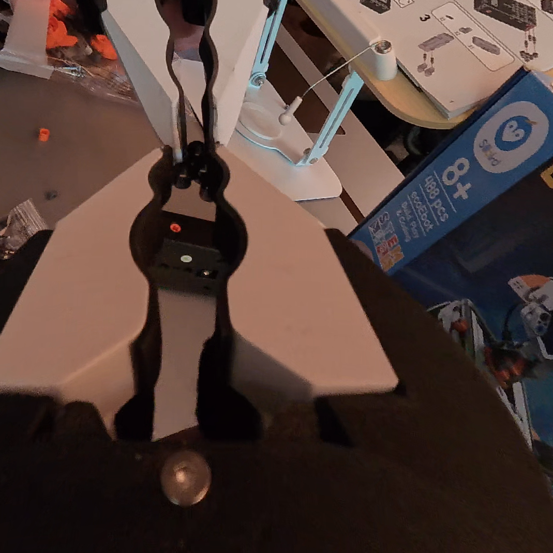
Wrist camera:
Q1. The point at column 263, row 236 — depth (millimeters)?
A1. roughly 94 millimeters

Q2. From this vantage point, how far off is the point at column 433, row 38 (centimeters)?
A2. roughly 31.8 centimeters

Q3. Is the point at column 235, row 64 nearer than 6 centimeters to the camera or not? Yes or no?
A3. no

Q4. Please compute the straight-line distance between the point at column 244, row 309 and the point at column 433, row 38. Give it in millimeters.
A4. roughly 329 millimeters

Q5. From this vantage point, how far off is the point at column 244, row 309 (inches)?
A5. roughly 3.1 inches

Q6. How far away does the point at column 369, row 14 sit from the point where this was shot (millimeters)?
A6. roughly 325 millimeters

